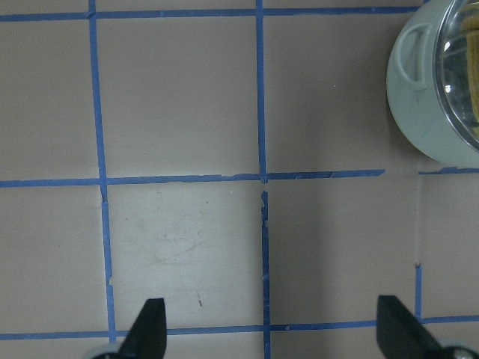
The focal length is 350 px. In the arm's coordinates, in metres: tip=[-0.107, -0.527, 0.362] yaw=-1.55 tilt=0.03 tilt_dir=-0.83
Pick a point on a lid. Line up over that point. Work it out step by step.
Lid: pixel (458, 44)
Spot straight below the gripper: (244, 198)
Gap right in the image ≈ 0.231 m
Gap up in the image ≈ 0.185 m
Image right, in the arm's axes = (cos(yaw), sin(yaw)) = (cos(-1.55), sin(-1.55)) = (0.021, -1.000)
Image up, in the arm's axes = (-sin(yaw), cos(yaw)) = (1.000, 0.021)
Move = gap right × image right + gap up × image up = 0.231 × (0.021, -1.000) + 0.185 × (1.000, 0.021) = (0.190, -0.227) m
New position = tip + move = (-0.107, -0.527) + (0.190, -0.227) = (0.083, -0.754) m
Length of the move = √(0.190² + (-0.227)²) = 0.296 m
Lined up already (within 0.02 m)? 0.296 ≥ 0.02, so no
